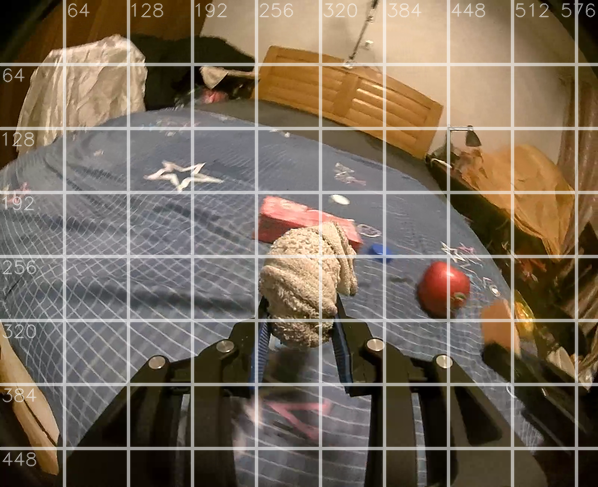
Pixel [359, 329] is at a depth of 3.5 inches.
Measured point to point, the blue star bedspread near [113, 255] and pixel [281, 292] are 8.4 inches apart.
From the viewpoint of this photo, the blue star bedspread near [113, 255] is 7.2 inches away.
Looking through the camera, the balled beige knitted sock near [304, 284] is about 3.7 inches away.
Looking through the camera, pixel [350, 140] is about 45.6 inches away.
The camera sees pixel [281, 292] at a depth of 3.7 inches.
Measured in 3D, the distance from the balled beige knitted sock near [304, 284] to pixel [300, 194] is 14.3 inches.
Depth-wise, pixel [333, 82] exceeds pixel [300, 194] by 40.3 inches.
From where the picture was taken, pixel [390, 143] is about 62.5 inches away.
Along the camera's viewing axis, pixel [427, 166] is 56.6 inches out.
